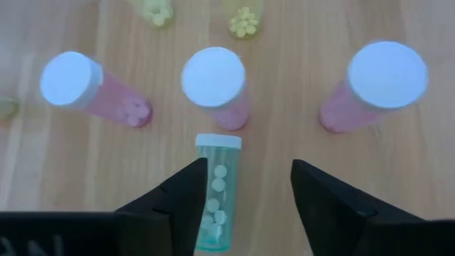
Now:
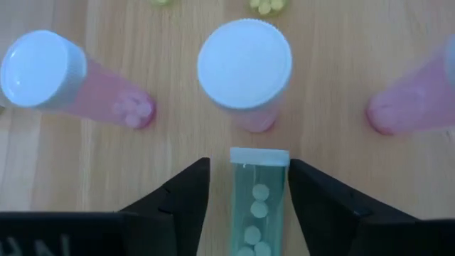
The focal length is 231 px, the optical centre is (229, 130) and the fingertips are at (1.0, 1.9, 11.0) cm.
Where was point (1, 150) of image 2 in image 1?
[14, 148]
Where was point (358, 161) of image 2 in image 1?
[311, 152]
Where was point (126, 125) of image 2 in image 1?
[127, 124]
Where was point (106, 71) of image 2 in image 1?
[116, 81]
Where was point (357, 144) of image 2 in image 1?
[311, 139]
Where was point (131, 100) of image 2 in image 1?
[133, 104]
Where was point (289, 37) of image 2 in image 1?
[261, 54]
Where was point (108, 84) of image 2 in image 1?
[116, 91]
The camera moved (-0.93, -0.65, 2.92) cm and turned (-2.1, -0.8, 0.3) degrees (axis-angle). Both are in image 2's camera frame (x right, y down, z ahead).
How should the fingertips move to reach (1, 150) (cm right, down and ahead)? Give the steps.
Match in image 1: (14, 148)
Lens distortion: small
Without the rotation = (14, 148) rotated by (2.1, 0.8, -0.3) degrees = (20, 140)
Parallax in x = 20 - 1 = 19 px
Pixels from centre = 20 - 229 = -209 px
Depth = (focal length * move right - pixels from centre * move ahead) / parallax = (231 * (-0.93) - (-209) * 2.92) / 19 = (-214.83 - (-610.28)) / 19 = 395.45 / 19 = 20.8 cm
Right of the camera ~ -20.8 cm
Down from the camera ~ 1.9 cm
Offset = (right, down, depth) - fingertips = (-20.8, 1.9, 20.8) - (1.0, 1.9, 11.0) = (-21.8, 0.0, 9.8) cm
Between the fingers? no
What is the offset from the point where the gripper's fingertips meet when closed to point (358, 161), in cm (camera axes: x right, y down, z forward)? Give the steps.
Match in image 1: (311, 152)
Lens distortion: small
Without the rotation = (311, 152) rotated by (2.1, 0.8, -0.3) degrees = (315, 143)
Parallax in x = 315 - 358 = -43 px
Pixels from centre = 315 - 229 = 86 px
Depth = (focal length * move right - pixels from centre * move ahead) / parallax = (231 * (-0.93) - 86 * 2.92) / (-43) = (-214.83 - 251.12) / (-43) = -465.95 / (-43) = 10.8 cm
Right of the camera = (x - centre x) * depth / focal length = (358 - 229) * 10.8 / 231 = 6.0 cm
Down from the camera = (y - centre y) * depth / focal length = (161 - 130) * 10.8 / 231 = 1.4 cm
Offset = (right, down, depth) - fingertips = (6.0, 1.4, 10.8) - (1.0, 1.9, 11.0) = (5.0, -0.5, -0.2) cm
Between the fingers? no
